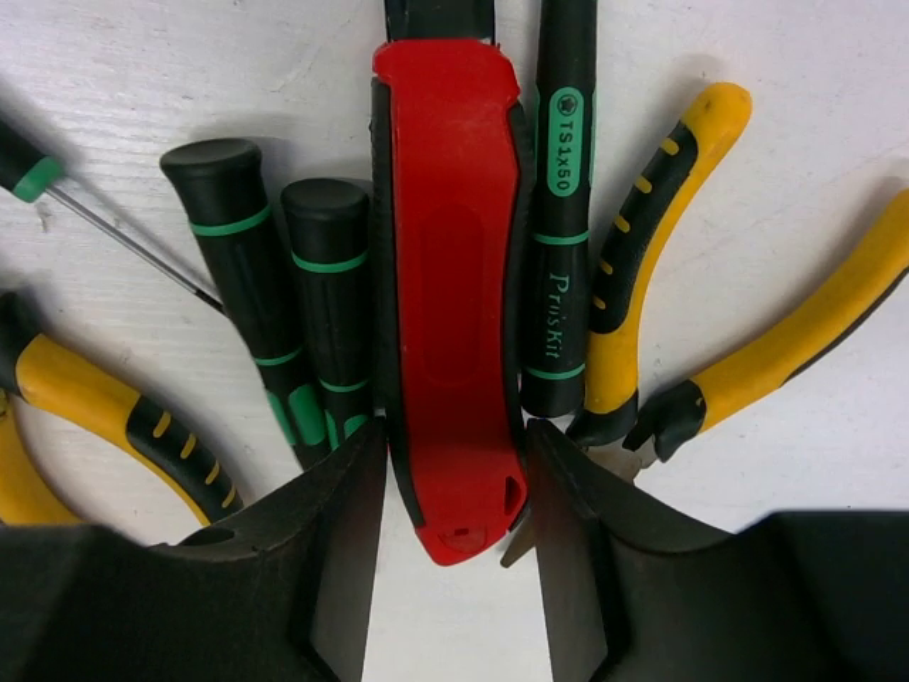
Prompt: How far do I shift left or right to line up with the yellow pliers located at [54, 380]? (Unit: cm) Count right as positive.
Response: -9.2

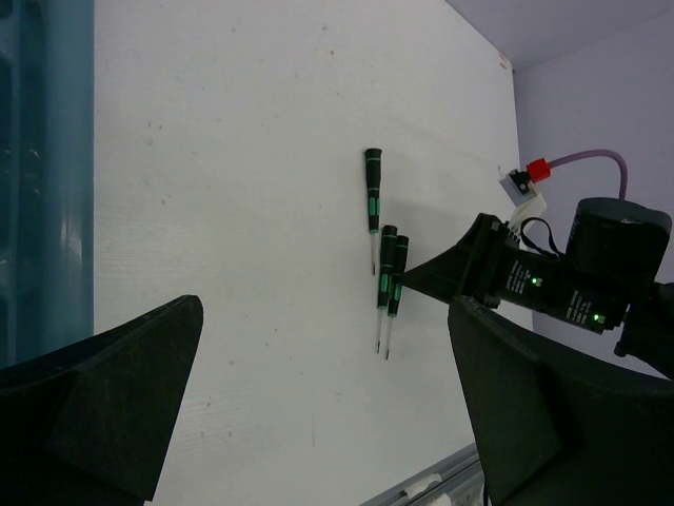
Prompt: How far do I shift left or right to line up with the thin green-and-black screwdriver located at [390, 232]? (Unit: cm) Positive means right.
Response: +6.4

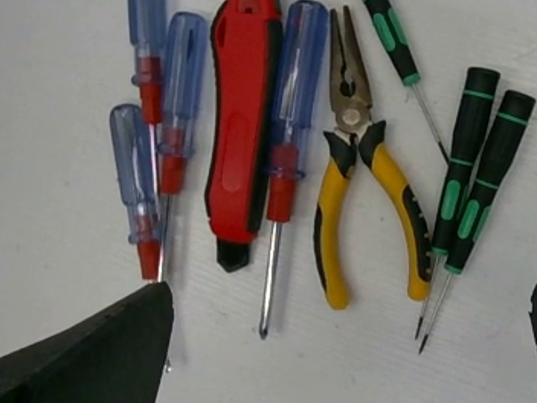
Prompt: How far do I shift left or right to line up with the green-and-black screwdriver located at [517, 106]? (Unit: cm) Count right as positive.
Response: +8.2

